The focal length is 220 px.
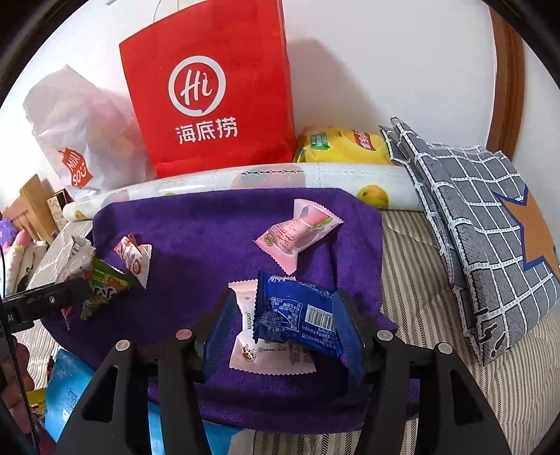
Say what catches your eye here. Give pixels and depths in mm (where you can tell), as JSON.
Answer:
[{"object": "blue snack packet", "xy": [301, 315], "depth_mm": 127}, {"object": "yellow packet", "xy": [343, 145], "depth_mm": 275}, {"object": "grey checked pillow", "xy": [490, 224]}, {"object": "purple towel", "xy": [210, 228], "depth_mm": 229}, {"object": "rolled fruit-print sheet", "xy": [315, 182], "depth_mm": 224}, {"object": "red paper bag", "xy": [214, 91], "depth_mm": 205}]

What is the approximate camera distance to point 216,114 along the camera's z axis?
227 mm

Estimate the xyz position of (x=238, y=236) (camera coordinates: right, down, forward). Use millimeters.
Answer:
(-46, -2, 215)

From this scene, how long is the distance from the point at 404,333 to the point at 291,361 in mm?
92

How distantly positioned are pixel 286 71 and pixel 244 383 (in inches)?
11.82

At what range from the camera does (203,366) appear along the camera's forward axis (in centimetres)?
6.2

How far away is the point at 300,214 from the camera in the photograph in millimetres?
194

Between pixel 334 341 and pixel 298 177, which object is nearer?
pixel 334 341

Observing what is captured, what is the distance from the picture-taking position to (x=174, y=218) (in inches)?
9.37

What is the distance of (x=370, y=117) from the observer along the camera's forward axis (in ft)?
1.053

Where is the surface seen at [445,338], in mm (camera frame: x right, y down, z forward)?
(133, 83, 127)

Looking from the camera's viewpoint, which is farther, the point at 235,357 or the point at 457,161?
the point at 457,161

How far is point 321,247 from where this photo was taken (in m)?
0.188

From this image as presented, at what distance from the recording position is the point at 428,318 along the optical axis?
144 millimetres

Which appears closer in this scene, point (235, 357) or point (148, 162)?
point (235, 357)

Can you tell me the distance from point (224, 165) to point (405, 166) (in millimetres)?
240

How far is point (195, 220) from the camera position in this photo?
0.235 m

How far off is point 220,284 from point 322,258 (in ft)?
0.297
